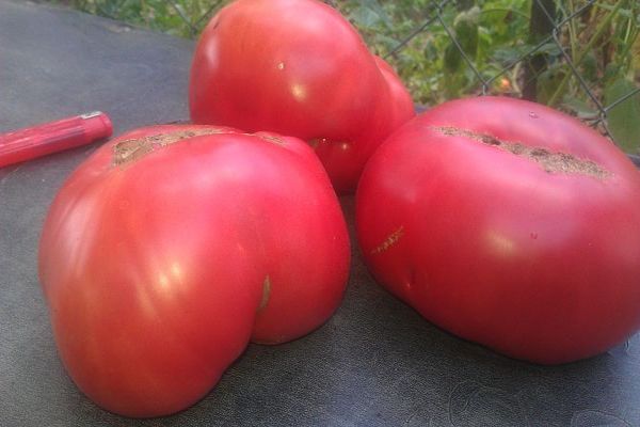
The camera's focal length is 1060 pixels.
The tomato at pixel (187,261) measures 0.11m across.
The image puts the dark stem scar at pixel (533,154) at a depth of 0.42m.
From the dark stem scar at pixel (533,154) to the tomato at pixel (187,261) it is 0.14m.
